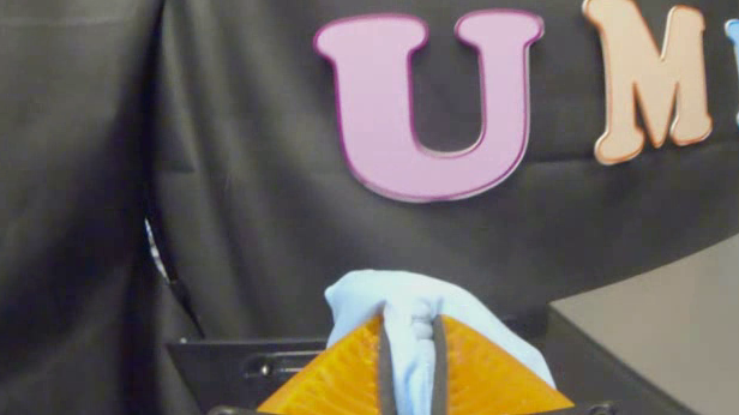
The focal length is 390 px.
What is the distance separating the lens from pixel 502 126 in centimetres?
50.5

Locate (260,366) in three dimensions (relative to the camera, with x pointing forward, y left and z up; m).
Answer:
(0.344, 0.108, -0.178)

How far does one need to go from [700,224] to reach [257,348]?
2.598 ft

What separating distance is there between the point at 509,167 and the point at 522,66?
0.164 meters

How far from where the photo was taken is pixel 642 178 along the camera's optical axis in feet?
1.764

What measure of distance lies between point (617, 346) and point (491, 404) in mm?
258

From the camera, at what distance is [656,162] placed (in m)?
0.530

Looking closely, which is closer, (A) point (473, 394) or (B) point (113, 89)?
(A) point (473, 394)

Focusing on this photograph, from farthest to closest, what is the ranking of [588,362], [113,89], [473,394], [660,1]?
[660,1], [113,89], [588,362], [473,394]

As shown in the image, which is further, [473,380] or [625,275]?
[625,275]

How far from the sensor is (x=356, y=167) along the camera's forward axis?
0.535 m

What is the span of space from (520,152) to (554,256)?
0.208 m

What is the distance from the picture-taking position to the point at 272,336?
0.569m

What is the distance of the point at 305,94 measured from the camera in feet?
1.670

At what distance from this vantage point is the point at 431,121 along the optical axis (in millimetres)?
512

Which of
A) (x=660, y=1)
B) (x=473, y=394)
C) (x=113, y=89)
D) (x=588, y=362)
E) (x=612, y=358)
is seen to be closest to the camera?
(x=473, y=394)

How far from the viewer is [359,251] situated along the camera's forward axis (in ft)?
1.874

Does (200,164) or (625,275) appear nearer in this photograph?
(200,164)

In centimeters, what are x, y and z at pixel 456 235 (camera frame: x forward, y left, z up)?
(56.5, -12.6, -4.9)

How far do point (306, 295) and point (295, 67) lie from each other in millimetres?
380

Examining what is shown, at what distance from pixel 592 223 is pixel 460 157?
261 mm

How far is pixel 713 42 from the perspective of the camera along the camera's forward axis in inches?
18.55

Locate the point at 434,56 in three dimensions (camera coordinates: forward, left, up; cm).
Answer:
(47.9, -8.4, 22.8)
